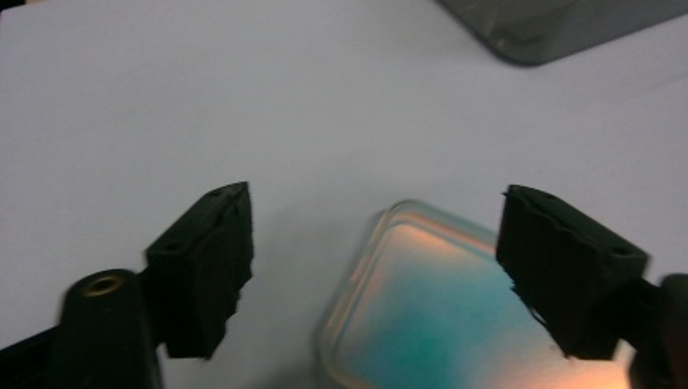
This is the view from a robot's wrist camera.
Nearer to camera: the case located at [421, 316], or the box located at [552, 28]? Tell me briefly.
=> Should be the case.
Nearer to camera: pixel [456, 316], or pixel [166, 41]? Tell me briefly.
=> Should be pixel [456, 316].
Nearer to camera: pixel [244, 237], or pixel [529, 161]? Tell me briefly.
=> Should be pixel [244, 237].
